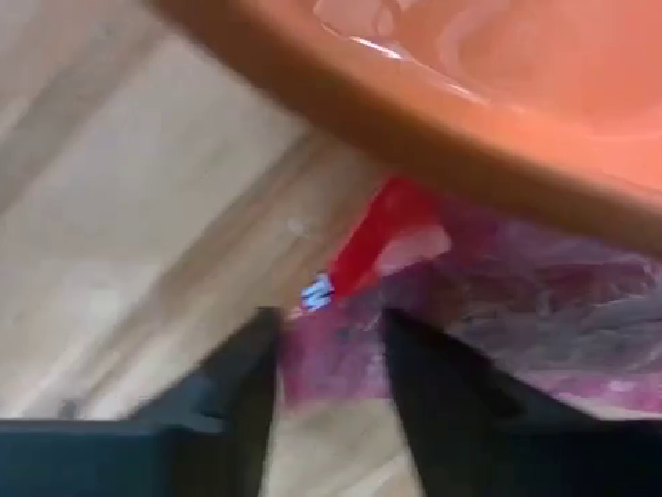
Let me know the depth of the spot at pixel <93, 25>.
1) 8.2 centimetres 2) 5.5 centimetres 3) 12.2 centimetres
1) 8.2 centimetres

What depth would a depth sensor at the camera report for the pink packet @ <487, 325>?
1) 11.4 centimetres 2) 5.9 centimetres 3) 22.2 centimetres 4) 43.1 centimetres
1) 11.4 centimetres

Out of the spot at pixel <469, 449> and the spot at pixel <615, 267>, which one is the farther away?
1) the spot at pixel <615, 267> 2) the spot at pixel <469, 449>
1) the spot at pixel <615, 267>

Hey, which is nearer the camera, the spot at pixel <512, 384> or the spot at pixel <36, 373>?
1) the spot at pixel <36, 373> 2) the spot at pixel <512, 384>
2) the spot at pixel <512, 384>

How much distance separates the camera from the spot at pixel <24, 258>?
1) 9.1 centimetres 2) 18.0 centimetres 3) 35.6 centimetres
1) 9.1 centimetres

Estimate the camera's range to the spot at pixel <374, 188>.
1) 10.4 centimetres 2) 18.7 centimetres 3) 33.5 centimetres
1) 10.4 centimetres

